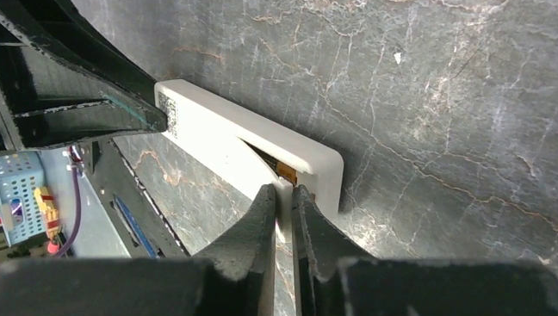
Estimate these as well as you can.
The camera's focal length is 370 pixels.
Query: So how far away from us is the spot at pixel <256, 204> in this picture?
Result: about 12.0 cm
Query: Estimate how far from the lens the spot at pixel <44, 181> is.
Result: about 78.5 cm
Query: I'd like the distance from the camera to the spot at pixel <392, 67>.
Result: about 13.2 cm
